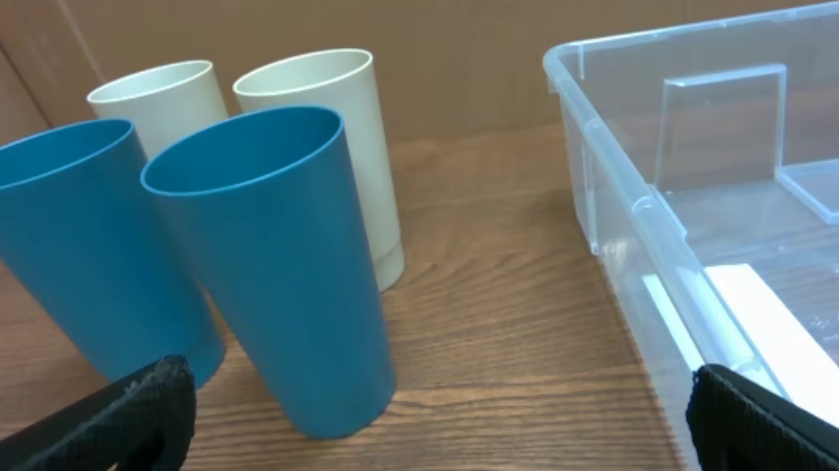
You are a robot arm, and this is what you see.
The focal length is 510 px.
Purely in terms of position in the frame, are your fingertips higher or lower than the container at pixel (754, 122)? The fingertips are lower in the frame.
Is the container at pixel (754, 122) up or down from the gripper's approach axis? Move down.
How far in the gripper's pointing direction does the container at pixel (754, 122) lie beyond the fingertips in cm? I'd say 31.5 cm.
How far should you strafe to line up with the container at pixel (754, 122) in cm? 24.4 cm to the right, more or less.
